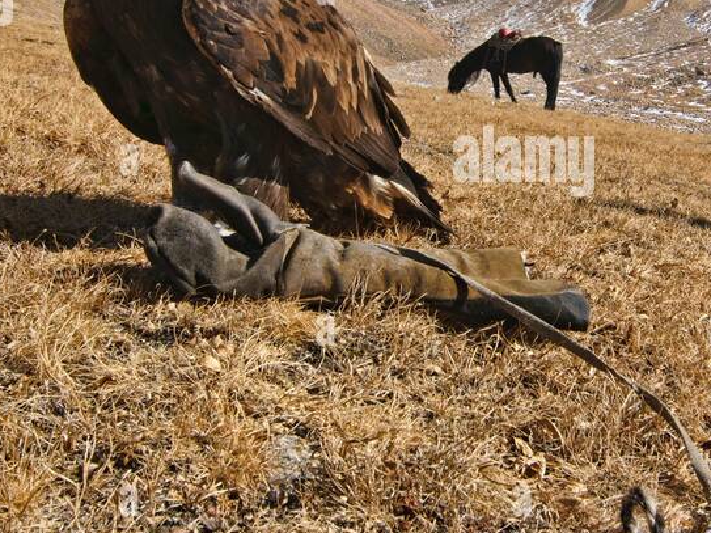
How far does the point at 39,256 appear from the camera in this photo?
3.39m

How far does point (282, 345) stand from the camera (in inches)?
112

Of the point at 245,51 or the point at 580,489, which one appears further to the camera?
the point at 245,51

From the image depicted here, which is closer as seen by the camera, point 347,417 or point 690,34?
point 347,417

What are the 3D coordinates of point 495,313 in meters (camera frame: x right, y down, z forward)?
(0.59, 0.19, 3.08)

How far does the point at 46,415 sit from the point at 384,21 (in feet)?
222

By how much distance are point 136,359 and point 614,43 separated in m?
70.7

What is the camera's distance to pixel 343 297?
3.18 m

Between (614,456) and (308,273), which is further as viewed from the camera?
(308,273)

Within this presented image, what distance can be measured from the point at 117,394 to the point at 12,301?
693 millimetres

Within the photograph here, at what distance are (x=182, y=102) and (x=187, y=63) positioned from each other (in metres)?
0.26

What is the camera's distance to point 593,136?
11.9 meters

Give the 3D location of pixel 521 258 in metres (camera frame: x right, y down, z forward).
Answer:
(0.79, -0.04, 3.44)

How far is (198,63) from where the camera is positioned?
3.51 metres

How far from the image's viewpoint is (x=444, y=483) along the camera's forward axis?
84.5 inches

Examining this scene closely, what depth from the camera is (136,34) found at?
356 centimetres

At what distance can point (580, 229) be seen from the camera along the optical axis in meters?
4.88

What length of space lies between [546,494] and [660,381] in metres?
0.89

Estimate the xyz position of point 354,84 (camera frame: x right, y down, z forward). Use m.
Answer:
(0.02, -0.97, 4.04)

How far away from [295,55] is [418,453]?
2146 millimetres

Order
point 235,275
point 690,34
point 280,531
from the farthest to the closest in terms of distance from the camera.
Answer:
point 690,34, point 235,275, point 280,531

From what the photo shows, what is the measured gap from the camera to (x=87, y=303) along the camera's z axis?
2.95 metres

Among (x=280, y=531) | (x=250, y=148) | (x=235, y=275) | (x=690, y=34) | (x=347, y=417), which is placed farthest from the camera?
(x=690, y=34)
